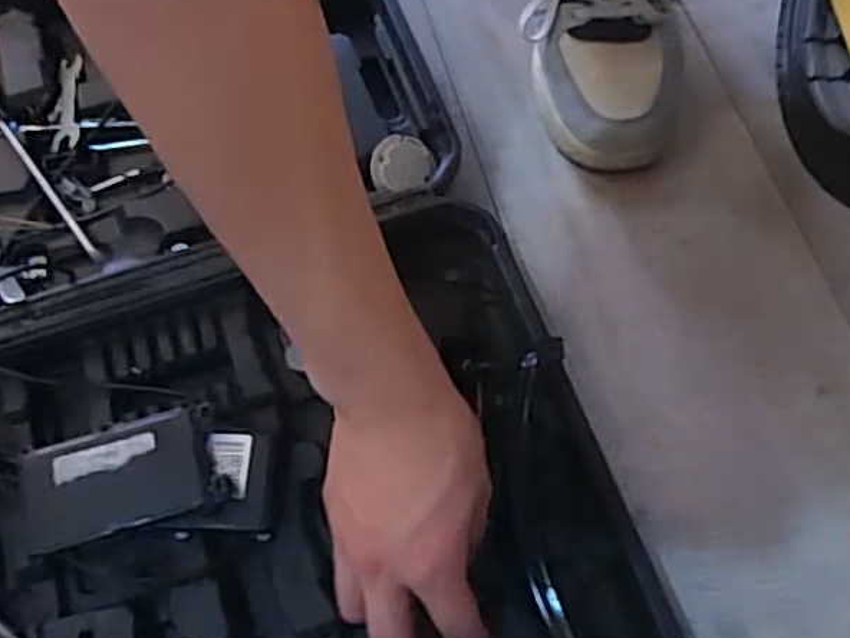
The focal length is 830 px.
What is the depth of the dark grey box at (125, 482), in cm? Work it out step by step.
Edges: (19, 510), (205, 454)
Physical size ≈ 10.8 cm
Size in pixels = √((205 − 19)² + (510 − 454)²) = 194 px
Distance from the camera = focal length × physical size ÷ size in pixels = 830 × 10.8 ÷ 194 = 46.2 cm
